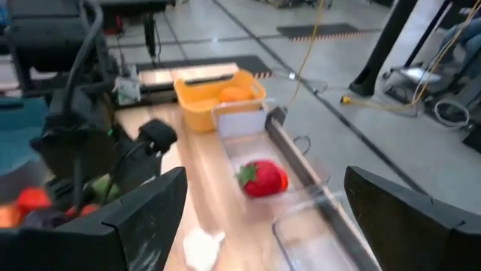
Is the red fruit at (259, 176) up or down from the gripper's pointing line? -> down
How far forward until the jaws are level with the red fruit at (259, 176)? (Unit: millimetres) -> 228 millimetres
